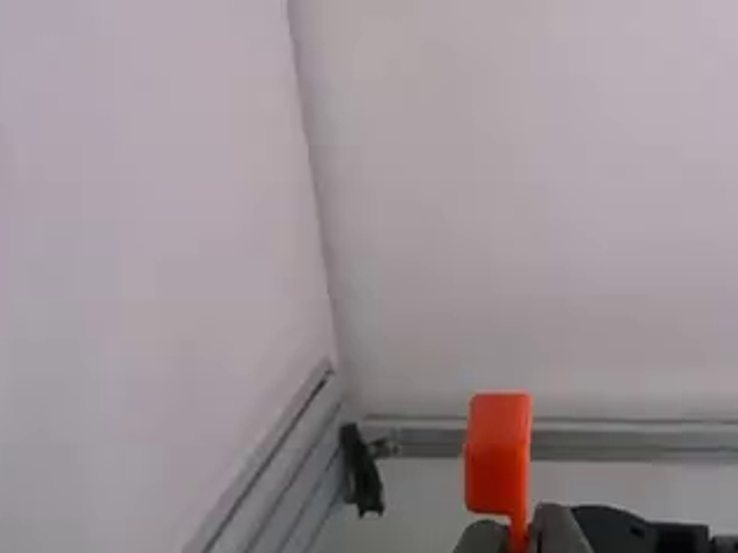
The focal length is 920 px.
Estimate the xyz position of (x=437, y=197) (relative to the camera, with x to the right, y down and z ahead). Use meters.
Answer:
(0.075, -0.085, 0.976)

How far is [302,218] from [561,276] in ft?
0.927

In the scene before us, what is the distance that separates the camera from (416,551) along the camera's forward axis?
1.141 m

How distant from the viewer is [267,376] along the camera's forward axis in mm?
901

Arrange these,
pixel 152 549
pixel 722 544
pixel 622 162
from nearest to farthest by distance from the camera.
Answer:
pixel 722 544 < pixel 152 549 < pixel 622 162

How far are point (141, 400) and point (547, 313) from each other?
46.6 cm

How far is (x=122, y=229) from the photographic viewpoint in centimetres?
67.0

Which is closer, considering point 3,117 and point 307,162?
point 3,117

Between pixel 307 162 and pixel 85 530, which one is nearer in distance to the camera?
pixel 85 530

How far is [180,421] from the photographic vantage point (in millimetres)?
746

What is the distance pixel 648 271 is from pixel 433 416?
1.015ft

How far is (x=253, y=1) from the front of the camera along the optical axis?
869 millimetres

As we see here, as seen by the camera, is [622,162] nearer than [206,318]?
No

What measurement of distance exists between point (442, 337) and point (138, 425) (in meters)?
0.430

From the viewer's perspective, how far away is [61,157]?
60.7 cm

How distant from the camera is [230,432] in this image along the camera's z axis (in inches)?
32.49

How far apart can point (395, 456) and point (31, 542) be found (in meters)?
0.554

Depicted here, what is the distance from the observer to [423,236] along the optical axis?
999mm

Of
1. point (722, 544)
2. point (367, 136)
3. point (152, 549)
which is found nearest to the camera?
point (722, 544)

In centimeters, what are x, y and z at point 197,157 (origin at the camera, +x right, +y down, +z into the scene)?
(-13.7, -9.8, 76.7)

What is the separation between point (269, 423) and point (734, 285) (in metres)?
0.490

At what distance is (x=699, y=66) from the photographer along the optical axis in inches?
32.99

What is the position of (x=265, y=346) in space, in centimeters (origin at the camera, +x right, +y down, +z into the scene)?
(-9.5, 6.5, 89.4)
